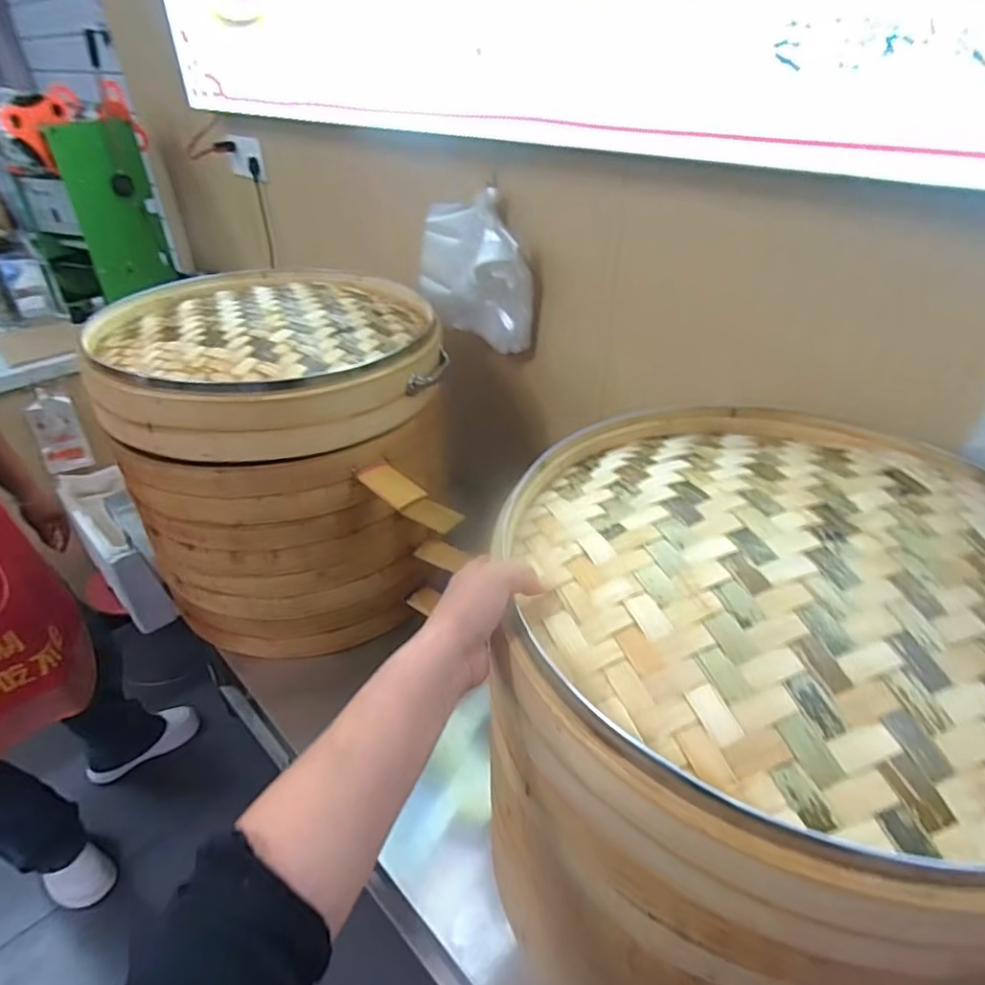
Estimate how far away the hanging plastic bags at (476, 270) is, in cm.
100.7
